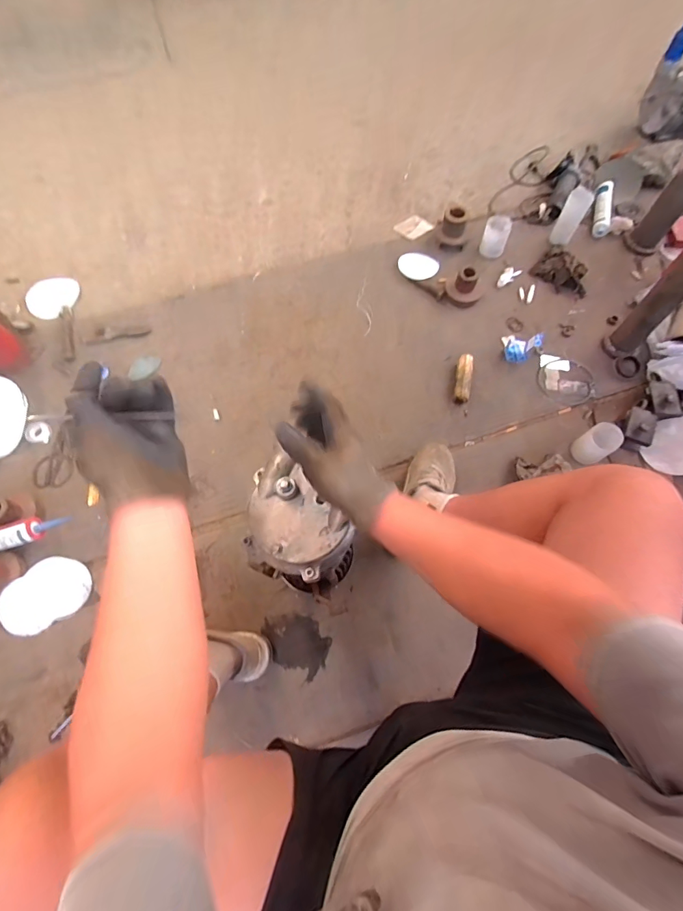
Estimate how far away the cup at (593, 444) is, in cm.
105.7
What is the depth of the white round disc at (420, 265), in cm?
138.2
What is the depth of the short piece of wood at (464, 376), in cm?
119.2
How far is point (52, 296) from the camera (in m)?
1.357
